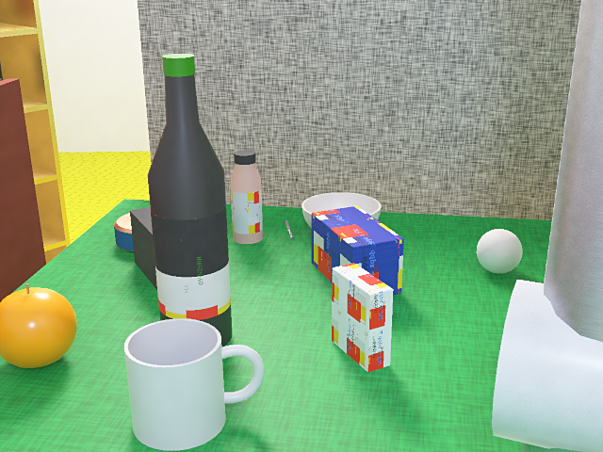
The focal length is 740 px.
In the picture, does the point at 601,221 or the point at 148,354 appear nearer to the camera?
the point at 601,221

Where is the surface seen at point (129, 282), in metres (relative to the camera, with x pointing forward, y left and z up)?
(0.938, 0.217, -0.071)

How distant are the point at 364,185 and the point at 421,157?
0.11 meters

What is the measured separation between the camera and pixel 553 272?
1.443 feet

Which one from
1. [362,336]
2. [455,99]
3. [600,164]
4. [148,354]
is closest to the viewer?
[600,164]

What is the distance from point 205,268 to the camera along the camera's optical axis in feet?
2.44

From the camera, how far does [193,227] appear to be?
723 millimetres

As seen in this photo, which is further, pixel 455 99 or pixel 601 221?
pixel 455 99

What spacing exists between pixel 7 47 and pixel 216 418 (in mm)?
1809

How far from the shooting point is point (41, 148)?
7.046 ft

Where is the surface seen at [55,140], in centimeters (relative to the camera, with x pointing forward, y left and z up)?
(209.7, 69.5, 24.1)

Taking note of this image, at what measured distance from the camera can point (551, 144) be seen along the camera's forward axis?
124.3cm

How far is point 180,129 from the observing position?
708 mm

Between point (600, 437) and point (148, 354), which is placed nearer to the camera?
point (600, 437)

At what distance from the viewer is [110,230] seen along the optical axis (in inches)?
43.51

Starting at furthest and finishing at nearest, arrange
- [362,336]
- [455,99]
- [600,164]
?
[455,99] > [362,336] > [600,164]

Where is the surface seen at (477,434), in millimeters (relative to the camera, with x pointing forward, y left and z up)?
(645, -153, -181)

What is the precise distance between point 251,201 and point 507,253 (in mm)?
349

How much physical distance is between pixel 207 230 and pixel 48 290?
17.6cm

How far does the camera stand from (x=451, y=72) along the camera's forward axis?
1.23m

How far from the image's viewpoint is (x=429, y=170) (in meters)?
1.30

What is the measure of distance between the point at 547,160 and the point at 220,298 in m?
0.72

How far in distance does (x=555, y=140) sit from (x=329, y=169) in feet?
1.27
